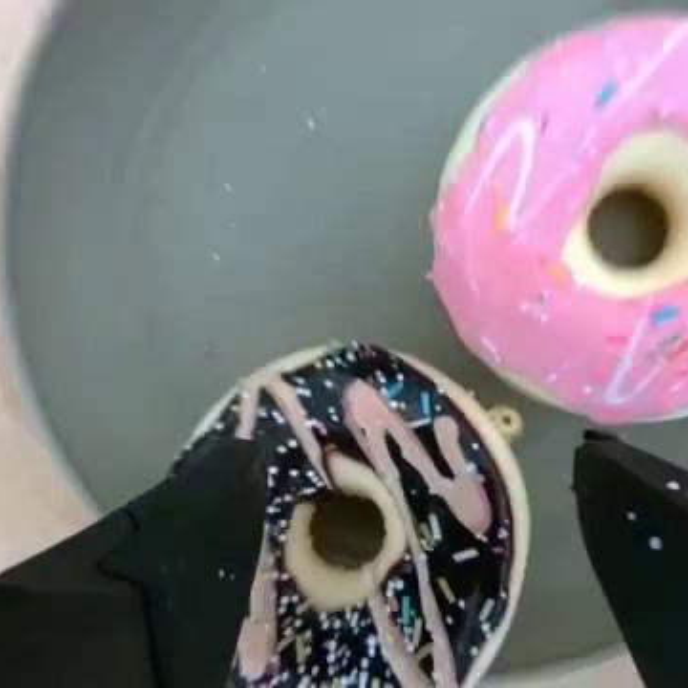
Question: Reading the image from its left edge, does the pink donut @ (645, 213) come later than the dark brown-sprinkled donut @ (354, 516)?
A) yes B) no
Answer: A)

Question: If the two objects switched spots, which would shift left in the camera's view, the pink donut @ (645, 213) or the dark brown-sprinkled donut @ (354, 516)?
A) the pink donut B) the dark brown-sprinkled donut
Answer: A)

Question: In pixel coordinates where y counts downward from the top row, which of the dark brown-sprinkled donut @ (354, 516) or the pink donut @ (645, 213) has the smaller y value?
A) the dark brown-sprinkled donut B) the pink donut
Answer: B)

